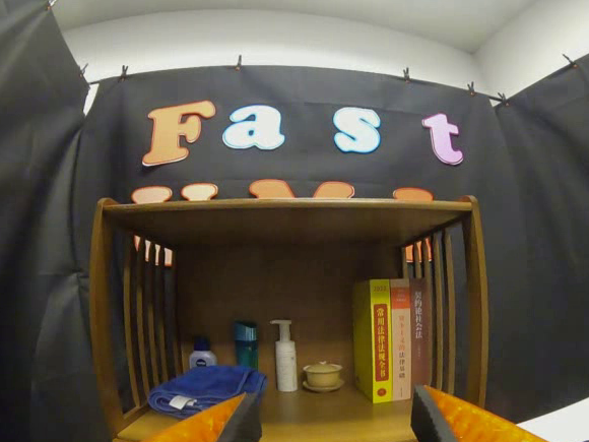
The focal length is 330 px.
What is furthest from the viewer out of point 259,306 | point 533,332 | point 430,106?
point 430,106

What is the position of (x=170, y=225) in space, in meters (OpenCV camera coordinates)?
(-0.222, 0.003, 0.567)

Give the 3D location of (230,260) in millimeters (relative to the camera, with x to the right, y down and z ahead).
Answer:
(-155, 105, 780)

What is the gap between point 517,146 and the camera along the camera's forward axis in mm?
1487

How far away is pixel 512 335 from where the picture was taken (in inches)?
45.13

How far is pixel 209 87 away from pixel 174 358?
1.335 m

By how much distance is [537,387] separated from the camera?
3.396ft

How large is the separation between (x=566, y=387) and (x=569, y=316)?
0.383 m

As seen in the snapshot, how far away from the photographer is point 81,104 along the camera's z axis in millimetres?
1208

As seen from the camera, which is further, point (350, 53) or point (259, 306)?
point (350, 53)

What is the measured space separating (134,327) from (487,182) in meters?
1.590

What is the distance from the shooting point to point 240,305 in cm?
75.4

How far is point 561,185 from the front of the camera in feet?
3.905

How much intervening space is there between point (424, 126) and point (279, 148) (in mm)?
734

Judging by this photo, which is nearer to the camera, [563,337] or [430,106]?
[563,337]

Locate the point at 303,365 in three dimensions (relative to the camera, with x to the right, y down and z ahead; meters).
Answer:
(0.014, 0.393, 0.727)

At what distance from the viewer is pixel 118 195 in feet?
4.046

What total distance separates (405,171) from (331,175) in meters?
0.344

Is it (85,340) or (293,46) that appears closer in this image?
(85,340)

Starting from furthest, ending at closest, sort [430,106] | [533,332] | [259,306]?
[430,106] > [533,332] > [259,306]

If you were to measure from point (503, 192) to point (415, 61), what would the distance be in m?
1.203

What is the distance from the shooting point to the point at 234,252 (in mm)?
787

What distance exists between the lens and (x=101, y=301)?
1.412ft
